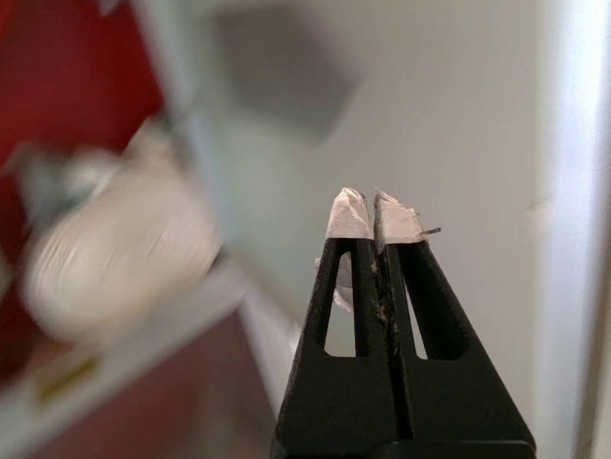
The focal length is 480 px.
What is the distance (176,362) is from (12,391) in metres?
0.219

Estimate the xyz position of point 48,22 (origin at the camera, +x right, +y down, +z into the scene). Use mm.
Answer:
(-338, -273, 650)

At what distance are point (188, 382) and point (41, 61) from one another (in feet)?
1.688

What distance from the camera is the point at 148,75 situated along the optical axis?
0.755m

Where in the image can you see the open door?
(418, 106)

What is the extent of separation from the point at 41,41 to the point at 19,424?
495 mm

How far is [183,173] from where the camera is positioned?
28.25 inches

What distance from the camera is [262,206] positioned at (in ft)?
2.219

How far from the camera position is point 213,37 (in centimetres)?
58.9

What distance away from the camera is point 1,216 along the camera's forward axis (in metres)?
0.677

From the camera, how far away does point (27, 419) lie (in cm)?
62.3

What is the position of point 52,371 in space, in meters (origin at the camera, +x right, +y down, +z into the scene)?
(-0.325, 0.184, 0.635)

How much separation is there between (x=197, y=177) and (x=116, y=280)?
0.183 m

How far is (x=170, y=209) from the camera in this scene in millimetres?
717

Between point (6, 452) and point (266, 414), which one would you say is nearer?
point (6, 452)

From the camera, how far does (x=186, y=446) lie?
818 mm
